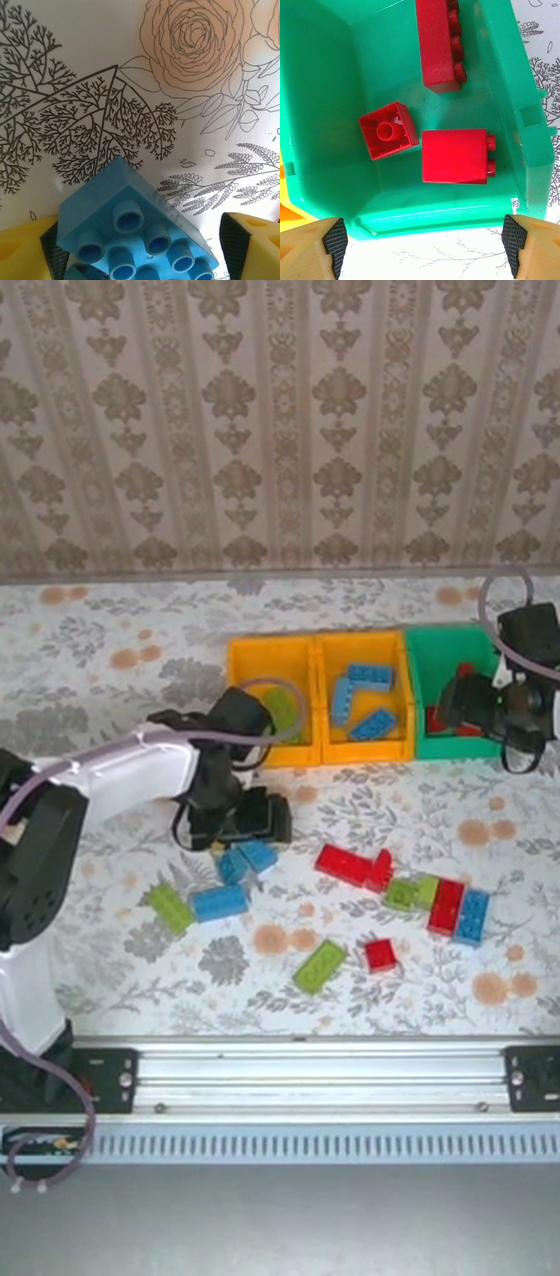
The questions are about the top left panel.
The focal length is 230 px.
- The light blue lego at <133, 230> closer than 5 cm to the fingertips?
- yes
